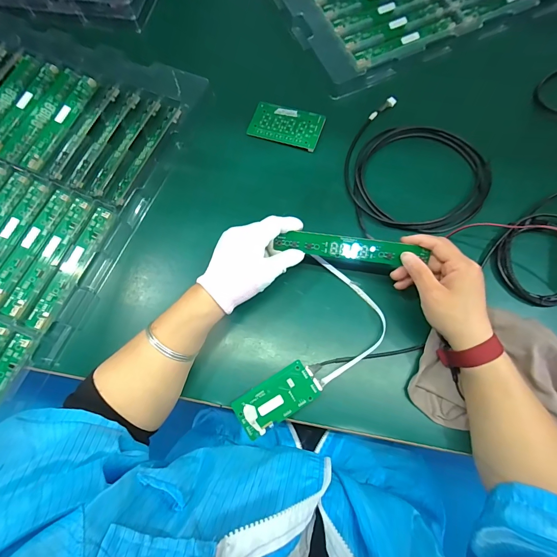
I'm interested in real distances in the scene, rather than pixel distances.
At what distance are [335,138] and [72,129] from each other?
398 millimetres

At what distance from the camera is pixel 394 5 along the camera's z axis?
1.771 ft

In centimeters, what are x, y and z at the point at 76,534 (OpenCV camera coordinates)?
(-11.6, 14.6, 19.1)

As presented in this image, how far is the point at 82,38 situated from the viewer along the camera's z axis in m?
0.566

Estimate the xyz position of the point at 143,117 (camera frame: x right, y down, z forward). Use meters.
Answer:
(-0.204, -0.244, 0.508)

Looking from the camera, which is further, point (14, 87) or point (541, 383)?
point (14, 87)

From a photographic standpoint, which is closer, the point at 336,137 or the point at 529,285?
the point at 529,285

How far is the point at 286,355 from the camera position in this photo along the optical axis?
0.409m

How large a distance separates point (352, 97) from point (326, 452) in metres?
0.505

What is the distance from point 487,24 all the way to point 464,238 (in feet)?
1.159

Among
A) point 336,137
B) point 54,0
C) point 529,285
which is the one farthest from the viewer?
point 54,0

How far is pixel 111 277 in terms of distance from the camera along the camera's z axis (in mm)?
451

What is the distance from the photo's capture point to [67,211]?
467 mm

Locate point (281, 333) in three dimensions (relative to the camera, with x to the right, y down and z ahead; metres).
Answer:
(0.004, 0.069, 0.419)

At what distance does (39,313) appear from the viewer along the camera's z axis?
42.6 cm

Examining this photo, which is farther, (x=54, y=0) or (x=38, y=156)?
(x=54, y=0)

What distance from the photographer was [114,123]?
1.661 feet

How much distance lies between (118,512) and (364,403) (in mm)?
271

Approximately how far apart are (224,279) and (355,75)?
37.9 centimetres

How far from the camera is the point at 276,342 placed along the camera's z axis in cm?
41.5

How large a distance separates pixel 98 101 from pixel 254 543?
0.599m

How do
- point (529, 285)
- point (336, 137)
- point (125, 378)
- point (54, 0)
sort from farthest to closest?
point (54, 0) > point (336, 137) > point (529, 285) > point (125, 378)

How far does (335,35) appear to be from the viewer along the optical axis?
520 millimetres
